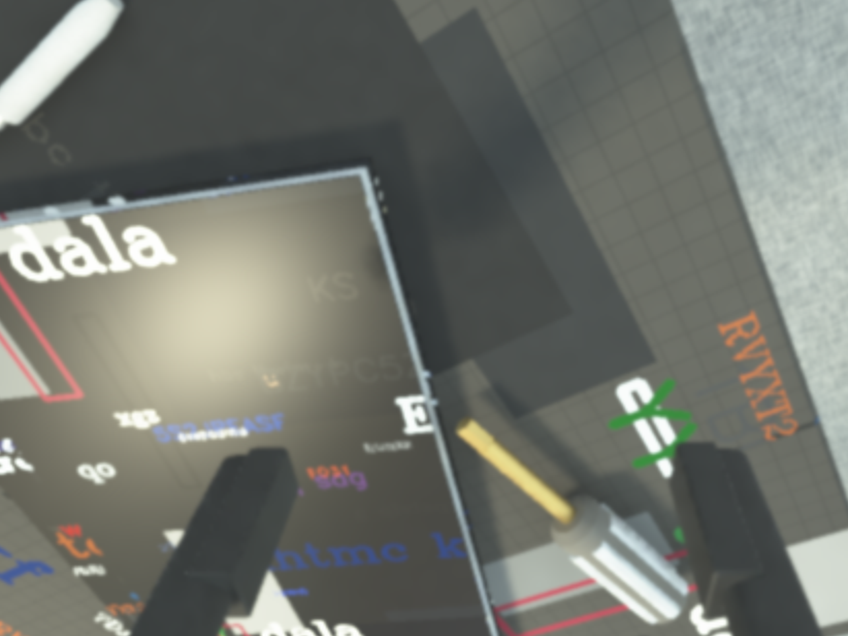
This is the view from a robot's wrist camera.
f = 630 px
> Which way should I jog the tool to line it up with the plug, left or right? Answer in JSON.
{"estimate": "left"}
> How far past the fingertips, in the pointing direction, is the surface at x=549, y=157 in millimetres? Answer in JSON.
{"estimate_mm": 55}
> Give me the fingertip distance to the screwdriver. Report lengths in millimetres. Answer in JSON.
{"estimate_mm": 84}
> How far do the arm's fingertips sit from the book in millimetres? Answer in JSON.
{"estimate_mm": 94}
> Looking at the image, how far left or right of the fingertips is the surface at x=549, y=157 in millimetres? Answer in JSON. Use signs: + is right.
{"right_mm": 15}
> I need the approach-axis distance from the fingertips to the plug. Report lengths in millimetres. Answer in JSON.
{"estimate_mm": 48}
